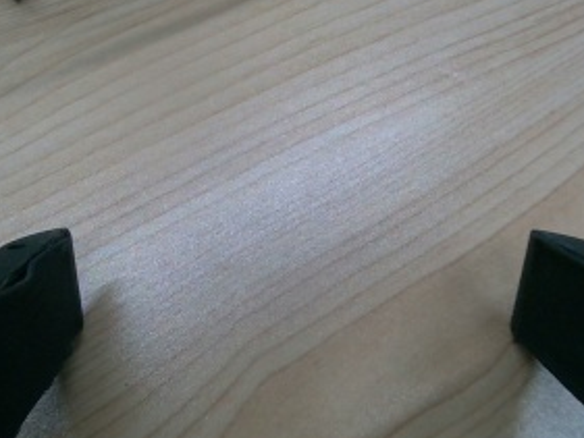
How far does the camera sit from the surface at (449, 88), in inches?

5 inches

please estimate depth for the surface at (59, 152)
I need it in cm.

11 centimeters

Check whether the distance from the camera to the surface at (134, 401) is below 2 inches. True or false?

false

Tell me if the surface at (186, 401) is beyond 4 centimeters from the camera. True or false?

true

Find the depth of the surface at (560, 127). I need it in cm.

13 centimeters

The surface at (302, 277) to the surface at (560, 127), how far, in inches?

3 inches

